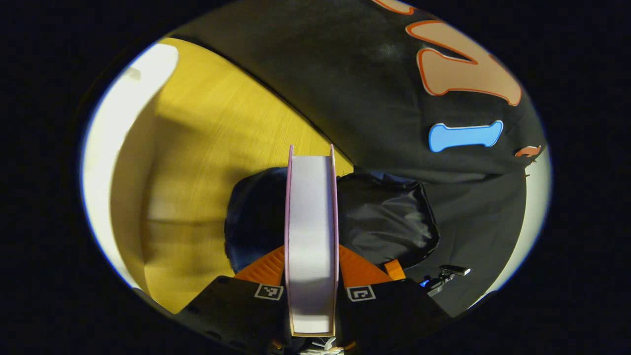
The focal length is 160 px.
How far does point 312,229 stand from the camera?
4.11 inches

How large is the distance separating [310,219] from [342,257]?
4.5cm

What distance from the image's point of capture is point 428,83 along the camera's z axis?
7.58 inches

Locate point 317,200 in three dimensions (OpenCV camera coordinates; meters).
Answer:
(0.001, 0.017, 0.112)

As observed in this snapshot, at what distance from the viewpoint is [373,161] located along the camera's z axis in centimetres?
59.9

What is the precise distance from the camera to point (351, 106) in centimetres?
33.3

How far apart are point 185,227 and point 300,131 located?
37.0 cm

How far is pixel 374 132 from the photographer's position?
0.417m

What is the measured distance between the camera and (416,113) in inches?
11.60

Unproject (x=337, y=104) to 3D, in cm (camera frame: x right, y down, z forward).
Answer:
(5.2, -20.5, 33.5)

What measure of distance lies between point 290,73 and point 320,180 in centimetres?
29.1

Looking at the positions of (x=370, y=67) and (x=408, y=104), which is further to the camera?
(x=408, y=104)

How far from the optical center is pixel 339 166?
599 mm

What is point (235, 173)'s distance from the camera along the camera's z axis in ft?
0.837

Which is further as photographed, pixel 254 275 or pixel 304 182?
pixel 304 182

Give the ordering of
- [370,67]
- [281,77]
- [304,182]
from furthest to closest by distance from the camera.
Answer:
[281,77], [370,67], [304,182]

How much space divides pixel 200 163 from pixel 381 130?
0.441 metres

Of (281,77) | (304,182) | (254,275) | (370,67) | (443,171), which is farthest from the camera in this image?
(443,171)

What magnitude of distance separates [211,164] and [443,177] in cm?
90.6

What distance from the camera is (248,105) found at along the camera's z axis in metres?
0.279

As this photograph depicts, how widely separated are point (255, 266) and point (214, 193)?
0.184m

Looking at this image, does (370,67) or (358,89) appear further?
(358,89)

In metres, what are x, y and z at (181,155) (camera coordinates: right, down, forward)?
(-0.210, -0.045, 0.177)
